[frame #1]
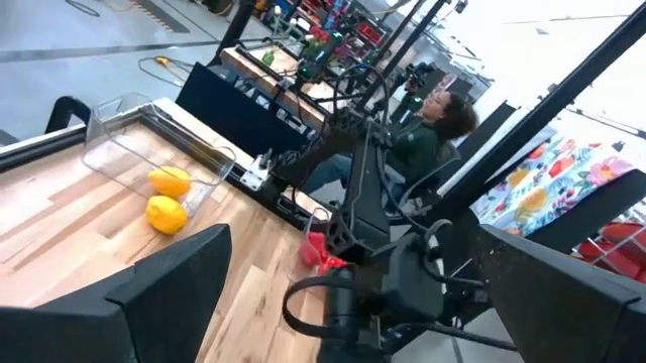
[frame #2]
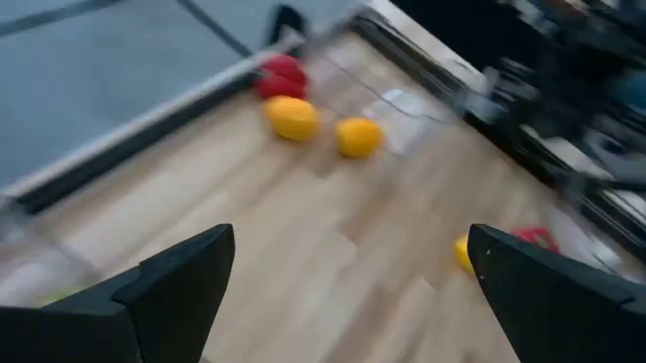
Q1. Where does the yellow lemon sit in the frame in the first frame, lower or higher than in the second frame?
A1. Lower

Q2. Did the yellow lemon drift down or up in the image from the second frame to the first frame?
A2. Down

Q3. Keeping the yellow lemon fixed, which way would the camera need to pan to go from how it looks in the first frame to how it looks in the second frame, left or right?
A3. Left

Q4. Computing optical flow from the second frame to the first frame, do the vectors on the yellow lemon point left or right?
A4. Left

